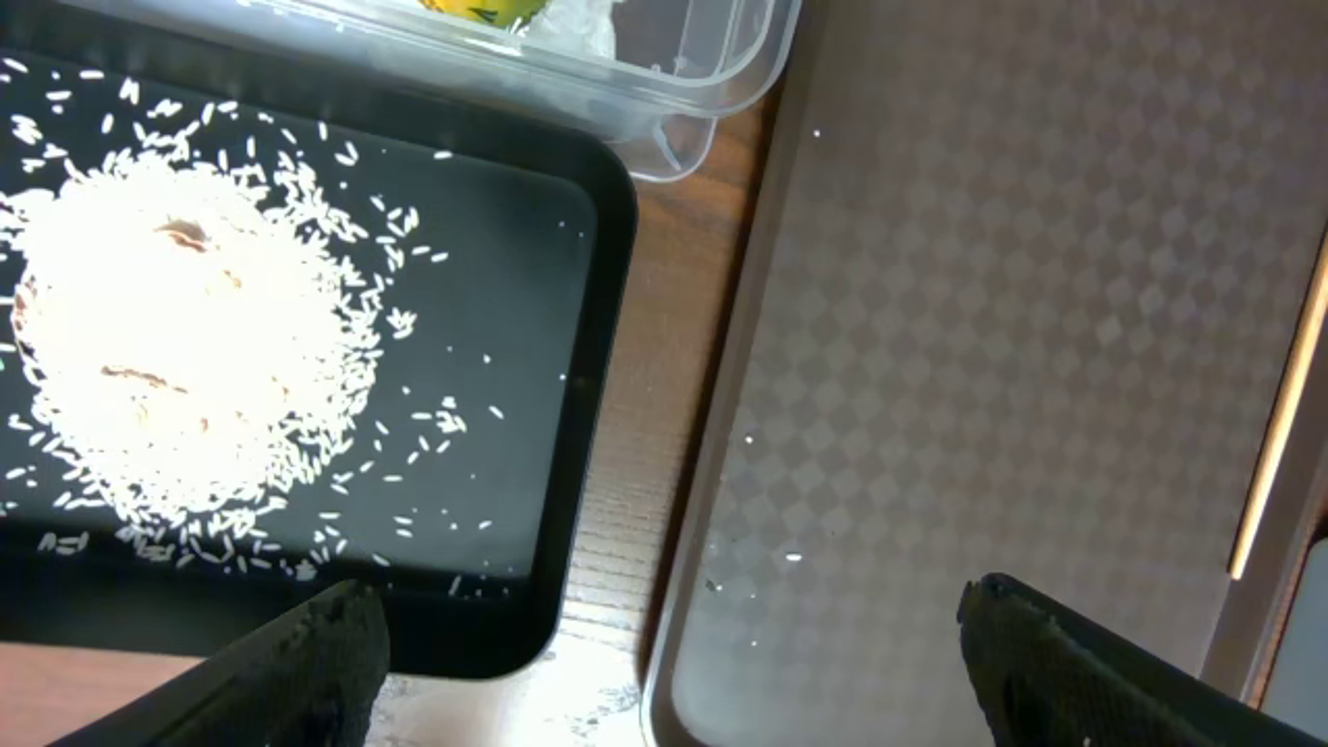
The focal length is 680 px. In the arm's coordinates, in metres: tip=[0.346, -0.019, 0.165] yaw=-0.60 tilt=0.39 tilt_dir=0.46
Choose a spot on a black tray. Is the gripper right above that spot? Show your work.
Black tray: at (528, 204)
Where the gripper would land: (579, 411)
Error right in the image ≈ -0.019 m
Error up in the image ≈ 0.077 m
Image right, in the arm's axes = (cos(yaw), sin(yaw)) = (cos(-0.60), sin(-0.60)) = (0.825, -0.565)
Image up, in the arm's axes = (-sin(yaw), cos(yaw)) = (0.565, 0.825)
Move = error right × image right + error up × image up = -0.019 × (0.825, -0.565) + 0.077 × (0.565, 0.825) = (0.028, 0.074) m
Target = tip + move = (0.346, -0.019) + (0.028, 0.074) = (0.374, 0.055) m
Distance to move = √(0.028² + 0.074²) = 0.079 m
Lined up (within 0.02 m)? 0.079 ≥ 0.02, so no
